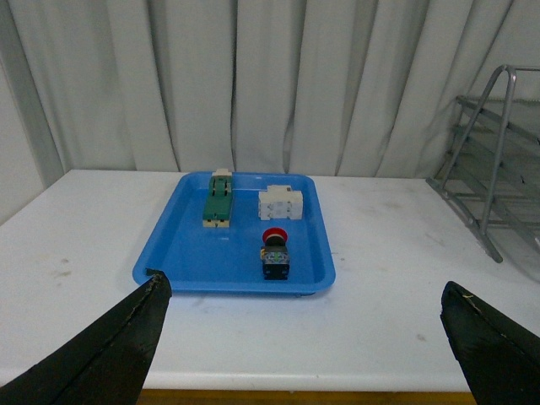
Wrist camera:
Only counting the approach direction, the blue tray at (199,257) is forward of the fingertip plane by 314 mm.
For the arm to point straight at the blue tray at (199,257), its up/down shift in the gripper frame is 242 mm down.
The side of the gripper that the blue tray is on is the left.
